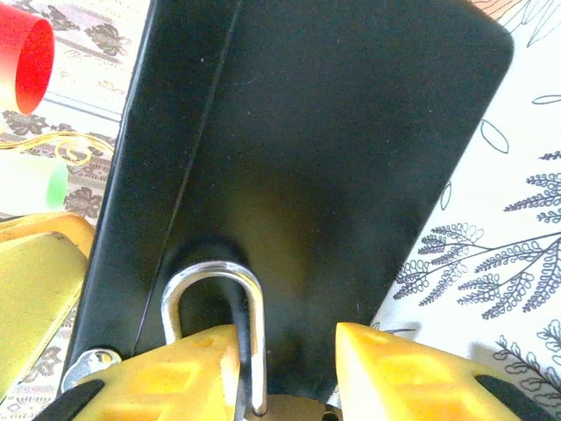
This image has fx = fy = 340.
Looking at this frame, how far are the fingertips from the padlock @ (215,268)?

1.2 inches

